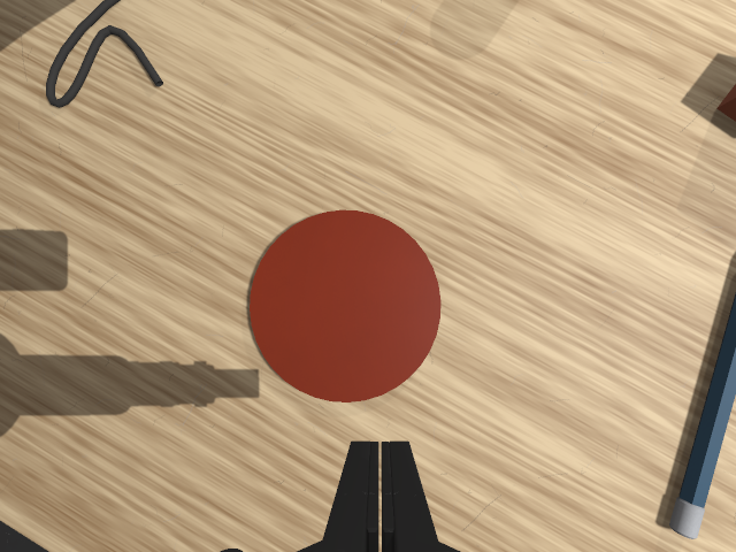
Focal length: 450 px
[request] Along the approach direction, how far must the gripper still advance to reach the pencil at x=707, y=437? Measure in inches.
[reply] 3.2 in
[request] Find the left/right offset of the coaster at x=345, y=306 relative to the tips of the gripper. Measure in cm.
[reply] Left 1.7 cm
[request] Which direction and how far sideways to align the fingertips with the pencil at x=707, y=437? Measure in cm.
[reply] Right 14.7 cm
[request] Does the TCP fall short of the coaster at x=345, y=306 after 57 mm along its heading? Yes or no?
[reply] Yes
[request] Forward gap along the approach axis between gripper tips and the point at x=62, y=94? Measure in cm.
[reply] 10.7 cm
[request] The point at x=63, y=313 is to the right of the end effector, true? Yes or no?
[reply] No
